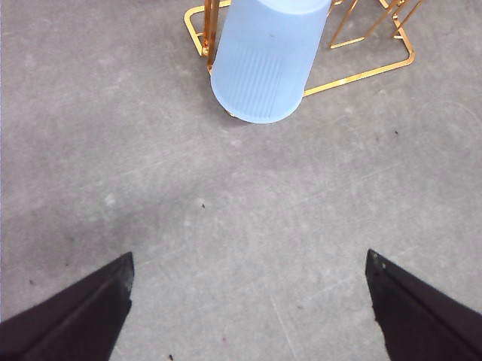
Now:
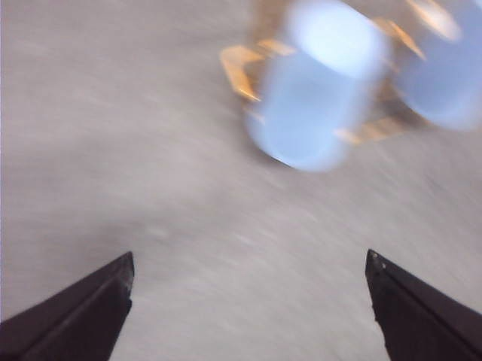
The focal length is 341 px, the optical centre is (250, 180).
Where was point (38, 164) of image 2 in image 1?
out of view
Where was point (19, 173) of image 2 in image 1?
out of view
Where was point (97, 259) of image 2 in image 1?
[40, 231]
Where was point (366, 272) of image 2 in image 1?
on the gripper
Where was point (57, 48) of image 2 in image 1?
out of view
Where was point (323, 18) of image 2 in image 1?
out of view
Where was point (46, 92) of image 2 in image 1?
out of view
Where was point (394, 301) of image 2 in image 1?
on the gripper
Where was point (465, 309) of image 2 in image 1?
on the gripper
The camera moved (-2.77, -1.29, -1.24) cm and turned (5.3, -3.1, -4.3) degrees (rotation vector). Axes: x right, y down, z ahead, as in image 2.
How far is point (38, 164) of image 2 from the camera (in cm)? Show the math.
Match in image 1: out of view, so can't triangulate
Estimated depth ≈ 32.3 cm
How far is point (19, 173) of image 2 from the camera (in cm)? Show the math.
Match in image 1: out of view, so can't triangulate
Estimated depth ≈ 31.8 cm
